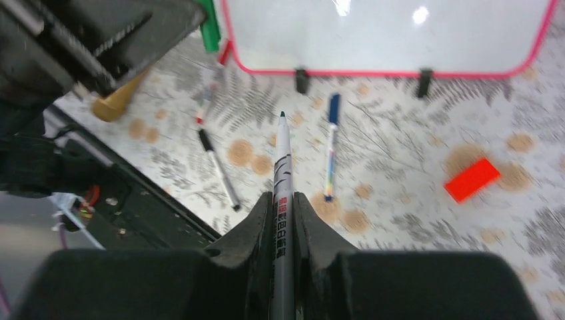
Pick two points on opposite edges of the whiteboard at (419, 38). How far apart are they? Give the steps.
Actual span ≈ 34.7 cm
Endpoints: (230, 38), (542, 38)
Apparent span = 542 - 230 = 312 px
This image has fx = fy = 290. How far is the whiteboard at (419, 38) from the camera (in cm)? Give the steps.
Depth = focal length × actual span / apparent span = 290 × 34.7 / 312 = 32.3 cm
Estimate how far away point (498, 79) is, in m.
0.325
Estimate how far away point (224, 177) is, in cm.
42.1
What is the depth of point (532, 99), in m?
0.311
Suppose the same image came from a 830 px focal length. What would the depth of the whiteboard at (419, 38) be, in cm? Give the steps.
Depth = focal length × actual span / apparent span = 830 × 34.7 / 312 = 92.3 cm
